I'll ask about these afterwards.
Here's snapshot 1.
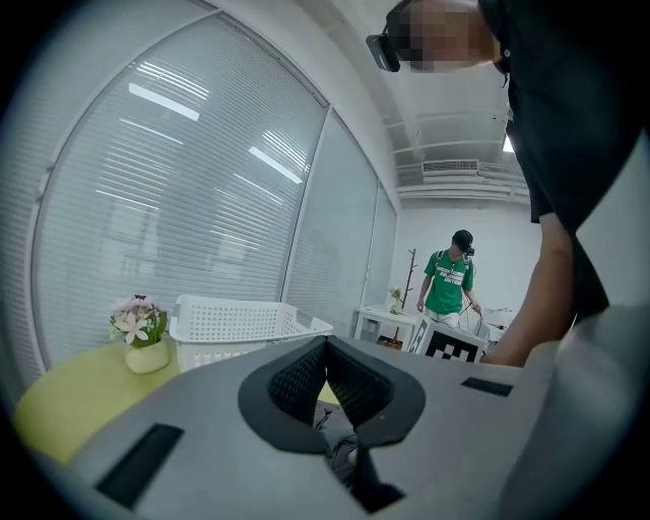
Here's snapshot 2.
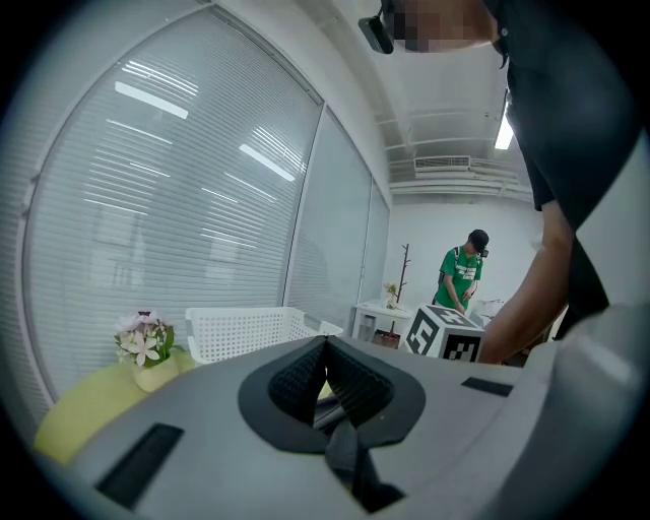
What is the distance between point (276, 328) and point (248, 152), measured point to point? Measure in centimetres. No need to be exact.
74
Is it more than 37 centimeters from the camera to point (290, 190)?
Yes
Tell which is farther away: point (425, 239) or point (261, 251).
point (425, 239)
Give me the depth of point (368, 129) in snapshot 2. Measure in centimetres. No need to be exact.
156
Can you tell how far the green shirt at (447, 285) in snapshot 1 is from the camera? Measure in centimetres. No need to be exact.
129
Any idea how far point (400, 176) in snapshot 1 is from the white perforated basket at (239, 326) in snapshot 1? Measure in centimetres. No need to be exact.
321
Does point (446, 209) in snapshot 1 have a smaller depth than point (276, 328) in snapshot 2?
No
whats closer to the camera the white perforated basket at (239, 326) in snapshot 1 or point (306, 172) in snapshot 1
white perforated basket at (239, 326) in snapshot 1
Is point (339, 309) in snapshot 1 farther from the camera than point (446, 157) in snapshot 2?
No
